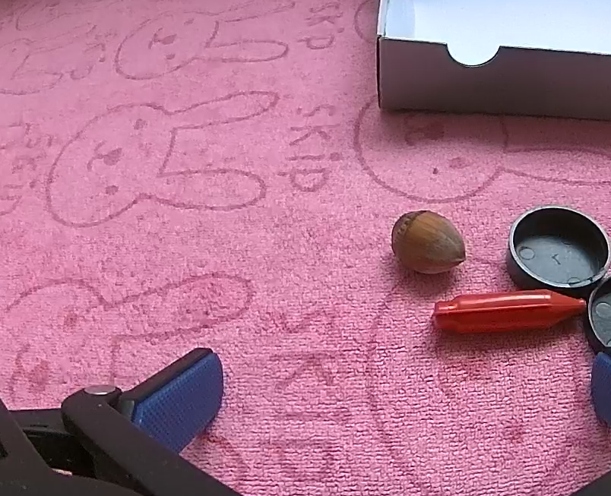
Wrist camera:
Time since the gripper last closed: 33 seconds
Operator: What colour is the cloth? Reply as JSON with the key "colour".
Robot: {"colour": "pink"}
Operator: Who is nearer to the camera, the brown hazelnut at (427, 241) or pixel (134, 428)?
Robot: pixel (134, 428)
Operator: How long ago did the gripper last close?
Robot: The gripper last closed 33 seconds ago.
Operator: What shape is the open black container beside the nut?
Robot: It is round, like a shallow cup.
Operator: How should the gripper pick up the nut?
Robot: Grip gently around its sides; it may roll.
